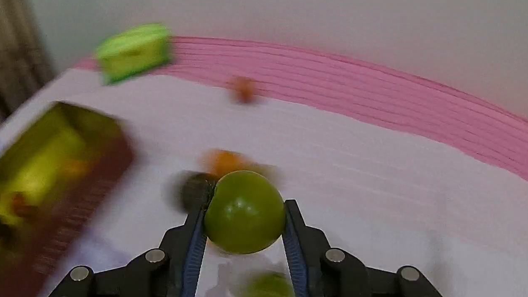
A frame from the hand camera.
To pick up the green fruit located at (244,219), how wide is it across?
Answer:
Approx. 3.4 cm.
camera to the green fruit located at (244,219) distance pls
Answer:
Approx. 10.1 cm.
